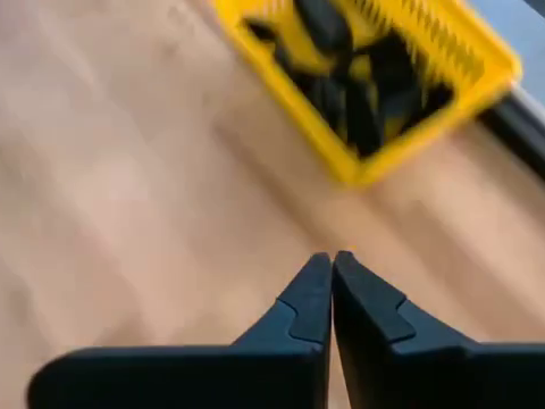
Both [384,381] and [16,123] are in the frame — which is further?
[16,123]

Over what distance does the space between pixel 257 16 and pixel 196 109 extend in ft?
0.232

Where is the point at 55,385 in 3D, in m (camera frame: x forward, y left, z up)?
(0.036, 0.021, -0.017)

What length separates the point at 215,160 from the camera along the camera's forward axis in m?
0.227

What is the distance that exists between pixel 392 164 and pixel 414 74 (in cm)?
7.8

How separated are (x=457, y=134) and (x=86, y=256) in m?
0.234

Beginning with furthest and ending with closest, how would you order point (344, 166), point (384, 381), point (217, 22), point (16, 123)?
point (217, 22) > point (16, 123) > point (344, 166) > point (384, 381)

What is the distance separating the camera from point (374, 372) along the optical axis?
0.209ft

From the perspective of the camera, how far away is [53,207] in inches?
8.68

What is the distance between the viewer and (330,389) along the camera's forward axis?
188 millimetres

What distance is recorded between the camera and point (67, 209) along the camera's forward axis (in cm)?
22.0

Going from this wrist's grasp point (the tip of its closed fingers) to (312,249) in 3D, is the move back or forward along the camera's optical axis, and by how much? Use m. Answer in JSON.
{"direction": "forward", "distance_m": 0.102}

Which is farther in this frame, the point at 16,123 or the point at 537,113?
the point at 16,123

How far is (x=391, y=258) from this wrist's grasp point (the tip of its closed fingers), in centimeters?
11.1

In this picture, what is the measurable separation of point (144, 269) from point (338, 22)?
187 mm

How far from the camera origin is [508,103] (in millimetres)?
215

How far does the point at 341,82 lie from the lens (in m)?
0.187

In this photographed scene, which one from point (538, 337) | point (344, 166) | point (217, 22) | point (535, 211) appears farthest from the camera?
point (217, 22)

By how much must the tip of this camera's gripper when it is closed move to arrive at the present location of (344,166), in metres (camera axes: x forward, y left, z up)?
(0.058, -0.014, 0.036)

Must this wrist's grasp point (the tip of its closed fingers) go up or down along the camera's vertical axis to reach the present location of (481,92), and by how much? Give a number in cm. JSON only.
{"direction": "up", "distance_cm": 7.3}

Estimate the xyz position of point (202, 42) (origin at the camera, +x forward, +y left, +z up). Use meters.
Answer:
(0.254, 0.047, 0.110)

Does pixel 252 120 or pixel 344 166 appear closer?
pixel 344 166

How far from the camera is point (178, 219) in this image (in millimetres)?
217

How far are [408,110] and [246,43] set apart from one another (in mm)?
95

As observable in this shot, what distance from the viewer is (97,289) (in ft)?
0.674

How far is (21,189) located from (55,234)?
0.036m

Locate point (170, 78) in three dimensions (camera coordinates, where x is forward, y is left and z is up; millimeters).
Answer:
(246, 66, 82)
